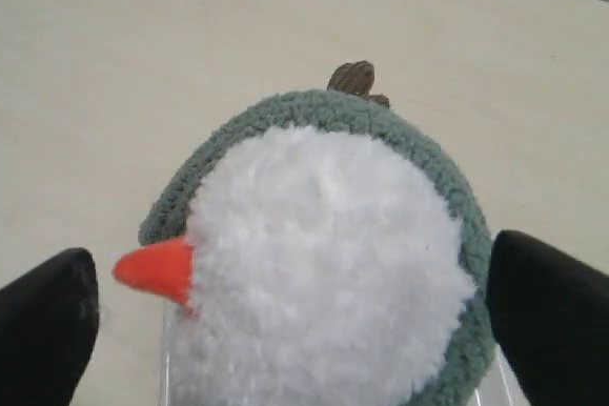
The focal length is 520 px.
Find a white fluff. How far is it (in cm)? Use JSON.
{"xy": [331, 287], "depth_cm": 14.8}
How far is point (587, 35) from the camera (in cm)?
44.5
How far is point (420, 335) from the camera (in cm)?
15.5
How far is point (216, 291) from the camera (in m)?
0.16
